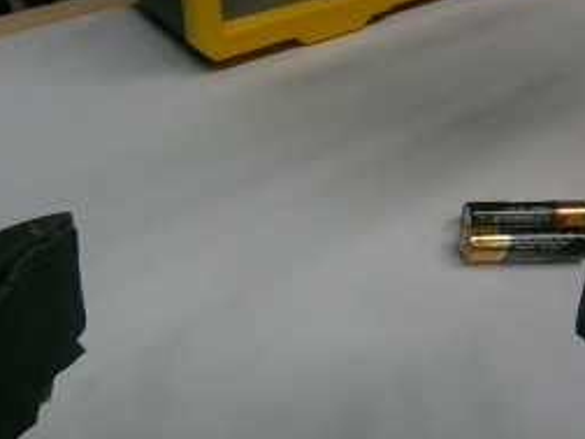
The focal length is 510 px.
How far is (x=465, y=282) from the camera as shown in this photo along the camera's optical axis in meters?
0.197

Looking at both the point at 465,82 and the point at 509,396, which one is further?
the point at 465,82

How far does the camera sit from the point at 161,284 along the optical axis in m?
0.195

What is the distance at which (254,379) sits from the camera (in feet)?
0.546

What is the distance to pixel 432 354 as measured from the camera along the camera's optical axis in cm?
17.4

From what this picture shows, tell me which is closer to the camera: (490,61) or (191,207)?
(191,207)

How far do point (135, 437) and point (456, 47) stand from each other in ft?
1.006

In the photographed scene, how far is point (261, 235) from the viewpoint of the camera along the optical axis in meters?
0.215

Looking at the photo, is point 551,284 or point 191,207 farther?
point 191,207

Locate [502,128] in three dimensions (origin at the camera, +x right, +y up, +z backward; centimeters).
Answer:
(11.3, 4.9, -27.2)

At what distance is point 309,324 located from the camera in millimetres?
183

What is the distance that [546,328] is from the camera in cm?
18.2

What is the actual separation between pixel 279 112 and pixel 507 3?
23.7 centimetres

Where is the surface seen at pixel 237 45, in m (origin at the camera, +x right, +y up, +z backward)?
(-0.034, 0.108, -0.310)

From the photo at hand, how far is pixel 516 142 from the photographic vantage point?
0.863 ft

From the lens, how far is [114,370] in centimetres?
16.8

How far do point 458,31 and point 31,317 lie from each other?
0.360 m

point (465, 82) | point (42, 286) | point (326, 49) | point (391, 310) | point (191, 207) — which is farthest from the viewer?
point (326, 49)

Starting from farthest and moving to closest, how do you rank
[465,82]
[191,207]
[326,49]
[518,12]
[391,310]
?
[518,12], [326,49], [465,82], [191,207], [391,310]

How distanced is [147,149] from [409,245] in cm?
14.0

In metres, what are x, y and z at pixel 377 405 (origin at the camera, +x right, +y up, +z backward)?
(0.027, -0.059, -0.160)

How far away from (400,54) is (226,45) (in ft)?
0.378

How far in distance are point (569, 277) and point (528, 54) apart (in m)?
0.196
